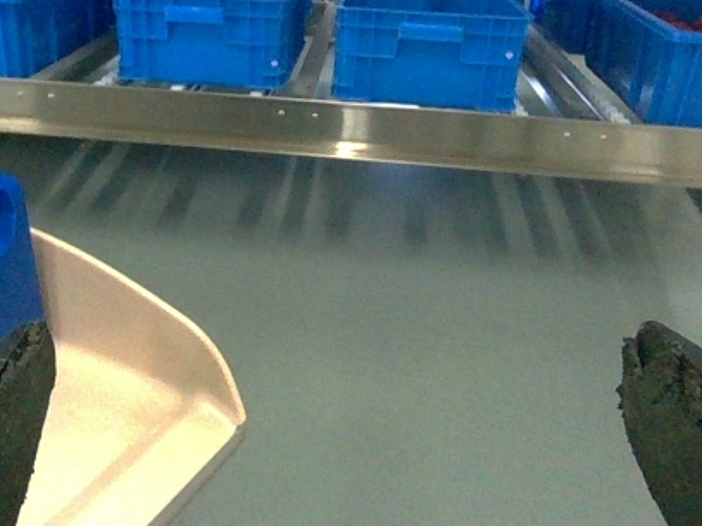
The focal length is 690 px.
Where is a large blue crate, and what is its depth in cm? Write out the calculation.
Location: (426, 40)
Endpoints: (337, 33), (521, 48)
Size in the image = sqrt((521 - 337)^2 + (48 - 33)^2) = 185 px
Real size ≈ 31.5 cm
Depth = focal length * real size / size in the image = 690 * 31.5 / 185 = 117.5 cm
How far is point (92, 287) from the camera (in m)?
0.26
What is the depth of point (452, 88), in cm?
122.7
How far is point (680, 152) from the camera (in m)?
1.12
